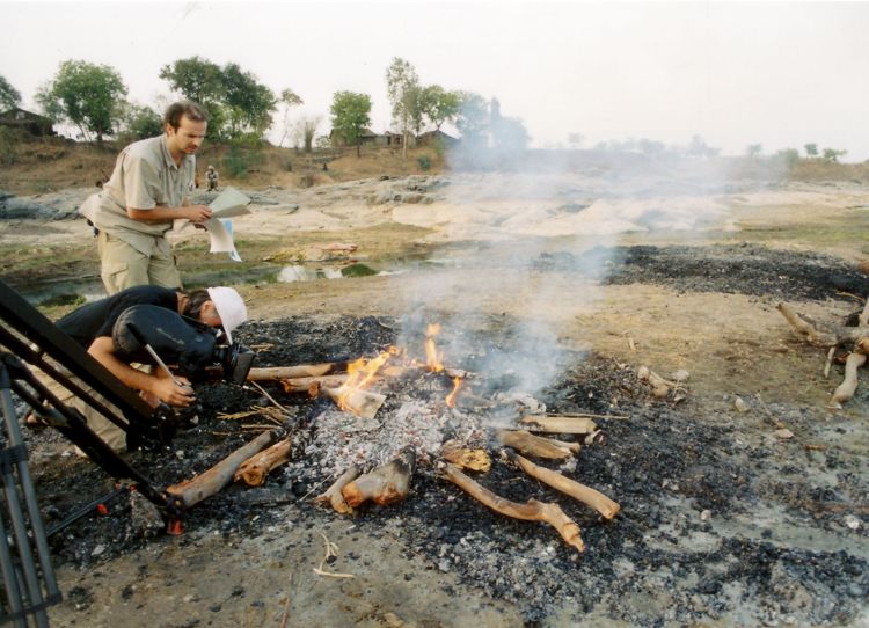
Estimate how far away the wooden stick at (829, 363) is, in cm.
553.5
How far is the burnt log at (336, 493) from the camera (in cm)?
346.1
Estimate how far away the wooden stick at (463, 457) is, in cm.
377.9
